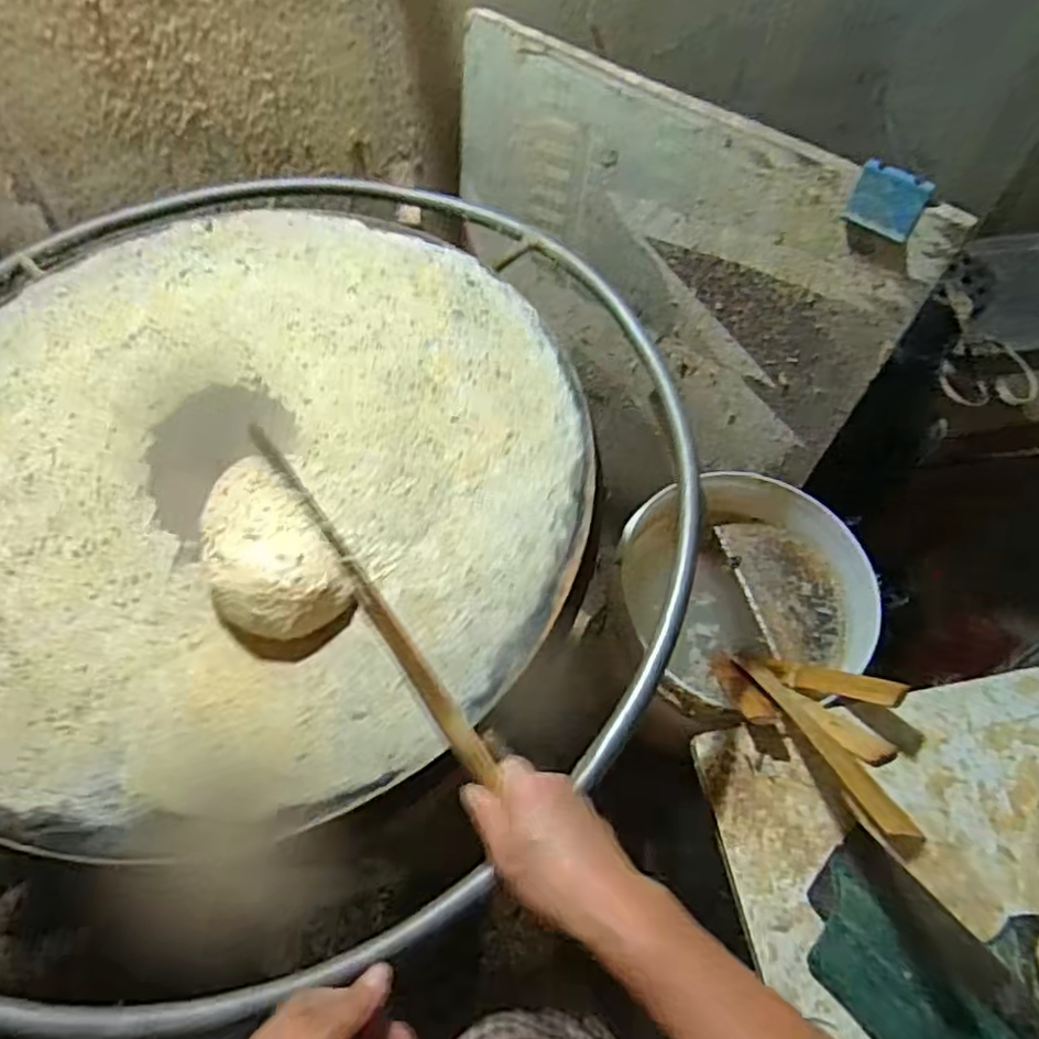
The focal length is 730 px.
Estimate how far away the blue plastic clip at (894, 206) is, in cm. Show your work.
Edge pixels: (853, 186), (920, 217)
True size ≈ 7.2 cm
Size in the image = √((920 - 853)² + (217 - 186)²) = 74 px
Depth = focal length × true size / size in the image = 730 × 7.2 / 74 = 71.0 cm
